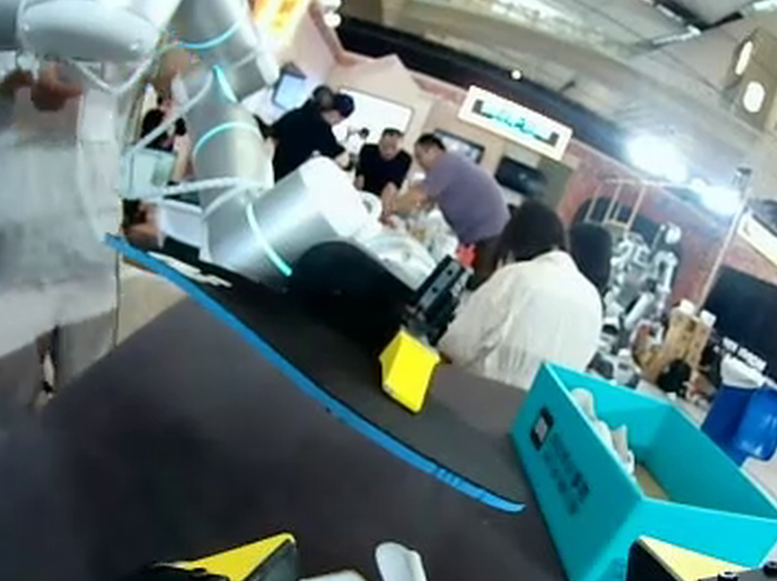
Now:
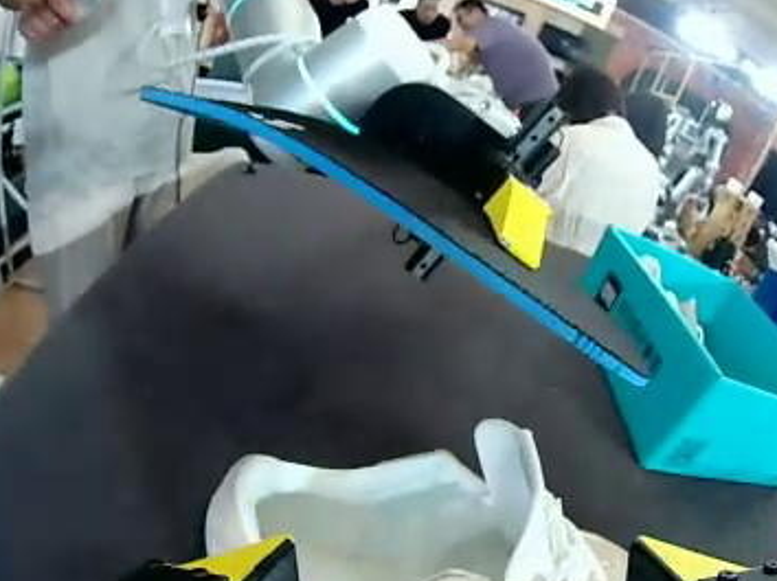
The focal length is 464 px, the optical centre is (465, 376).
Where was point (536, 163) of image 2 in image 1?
[438, 312]
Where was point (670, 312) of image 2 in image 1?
[596, 441]
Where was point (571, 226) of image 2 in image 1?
[516, 362]
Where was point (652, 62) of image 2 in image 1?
[606, 190]
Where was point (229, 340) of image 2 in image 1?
[177, 461]
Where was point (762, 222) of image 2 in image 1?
[716, 339]
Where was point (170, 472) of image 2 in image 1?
[115, 572]
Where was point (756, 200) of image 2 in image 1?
[708, 318]
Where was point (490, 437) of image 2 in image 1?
[388, 558]
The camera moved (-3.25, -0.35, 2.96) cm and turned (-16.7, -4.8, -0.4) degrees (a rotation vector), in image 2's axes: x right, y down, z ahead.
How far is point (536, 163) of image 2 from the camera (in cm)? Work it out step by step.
In image 1: (438, 312)
Lens distortion: too large to triangulate
Estimated depth ≈ 24.6 cm
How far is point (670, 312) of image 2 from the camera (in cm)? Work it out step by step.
In image 1: (596, 441)
Lens distortion: too large to triangulate
Estimated depth ≈ 48.5 cm
